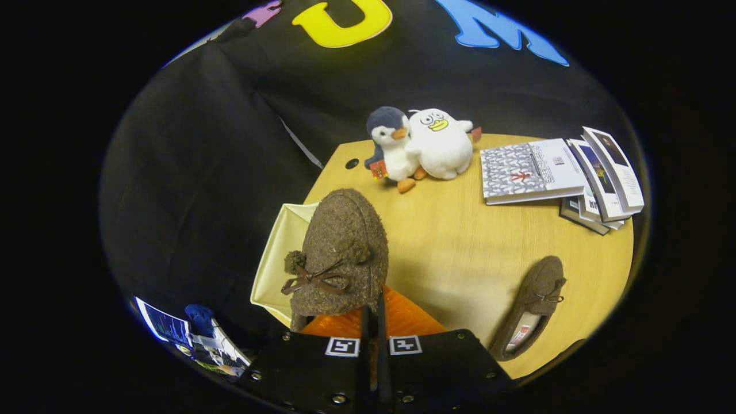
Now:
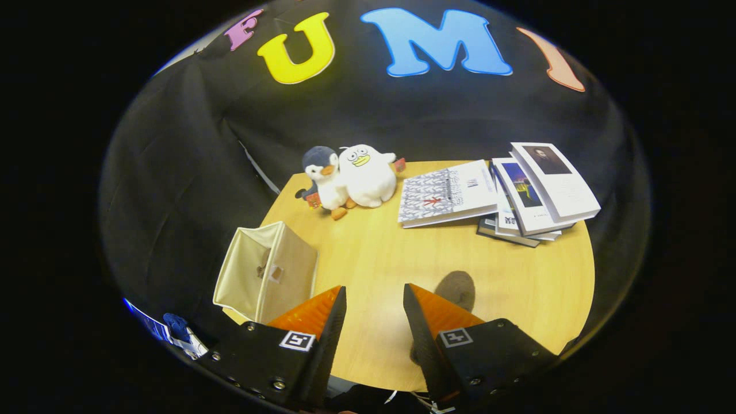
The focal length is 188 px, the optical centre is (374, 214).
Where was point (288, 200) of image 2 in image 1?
[337, 173]
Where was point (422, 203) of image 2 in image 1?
[510, 177]
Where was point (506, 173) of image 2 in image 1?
[585, 155]
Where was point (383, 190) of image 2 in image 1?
[462, 160]
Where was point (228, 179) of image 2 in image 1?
[265, 153]
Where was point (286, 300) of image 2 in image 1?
hidden
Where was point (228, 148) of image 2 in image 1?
[263, 121]
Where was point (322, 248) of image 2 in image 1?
[389, 225]
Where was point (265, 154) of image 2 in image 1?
[307, 126]
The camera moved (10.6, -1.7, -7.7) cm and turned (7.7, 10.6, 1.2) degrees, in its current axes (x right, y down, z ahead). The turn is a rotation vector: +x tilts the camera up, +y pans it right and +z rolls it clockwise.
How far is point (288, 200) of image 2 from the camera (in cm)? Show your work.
Match in image 1: (337, 173)
Lens distortion: too large to triangulate
Depth by eye ≈ 74.4 cm
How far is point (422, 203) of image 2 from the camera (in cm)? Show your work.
Match in image 1: (510, 177)
Lens distortion: too large to triangulate
Depth by eye ≈ 46.5 cm
